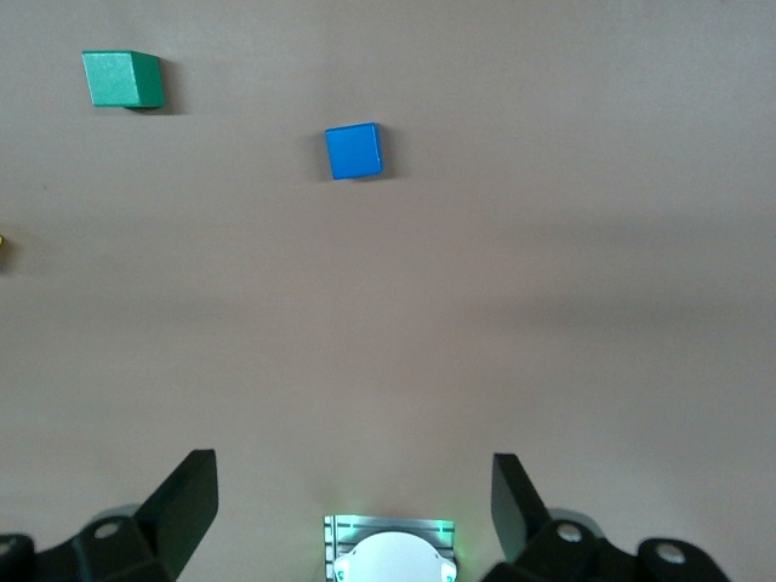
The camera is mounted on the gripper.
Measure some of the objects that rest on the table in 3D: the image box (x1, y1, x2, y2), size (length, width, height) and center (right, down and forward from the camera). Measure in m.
- green cube: [82, 51, 165, 108], [0.056, 0.049, 0.051], [-0.261, -0.212, 0.474] m

